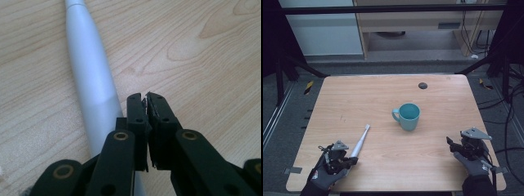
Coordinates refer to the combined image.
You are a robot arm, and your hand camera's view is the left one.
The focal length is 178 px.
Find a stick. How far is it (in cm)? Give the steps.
Location: (92, 73)
Opposite edges: (75, 79), (110, 71)
Size in the image = √((110 - 75)² + (79 - 71)²) = 36 px
Actual size ≈ 2.4 cm
Distance from the camera = focal length · actual size / size in the image = 178 · 2.4 / 36 = 11.9 cm
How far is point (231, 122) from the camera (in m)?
0.142
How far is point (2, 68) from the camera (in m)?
0.121
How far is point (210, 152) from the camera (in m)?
0.062
